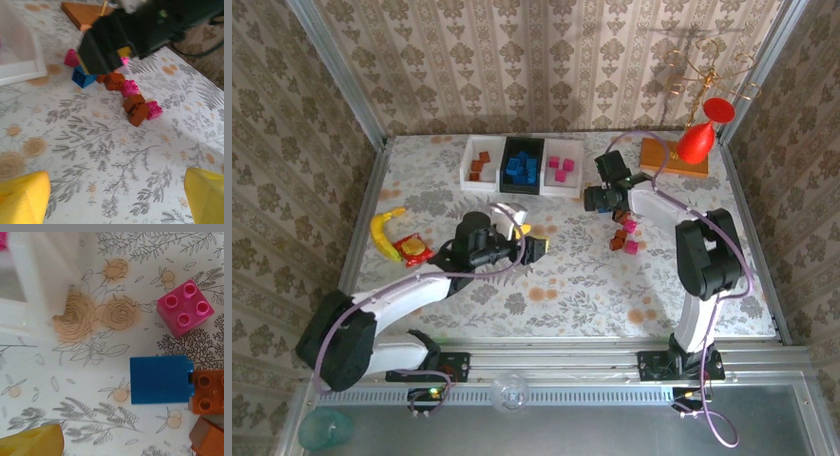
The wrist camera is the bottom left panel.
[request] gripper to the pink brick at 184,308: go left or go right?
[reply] right
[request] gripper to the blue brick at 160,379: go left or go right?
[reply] right
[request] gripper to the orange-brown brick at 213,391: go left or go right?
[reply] right
